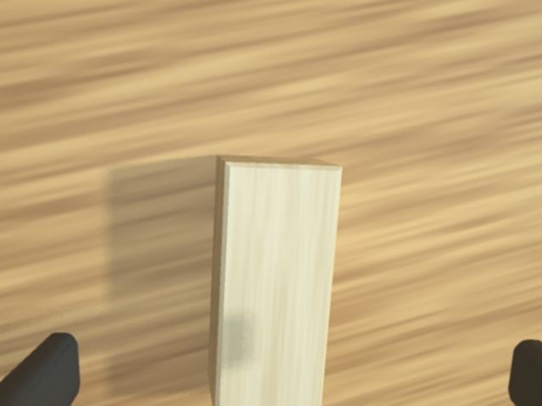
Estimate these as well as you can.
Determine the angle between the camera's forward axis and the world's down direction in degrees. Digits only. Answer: 16
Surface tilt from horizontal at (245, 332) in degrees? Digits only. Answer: 0
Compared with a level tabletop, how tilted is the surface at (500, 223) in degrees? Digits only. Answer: 0
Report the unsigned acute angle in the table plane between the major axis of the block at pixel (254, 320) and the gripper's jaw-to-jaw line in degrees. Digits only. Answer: 88
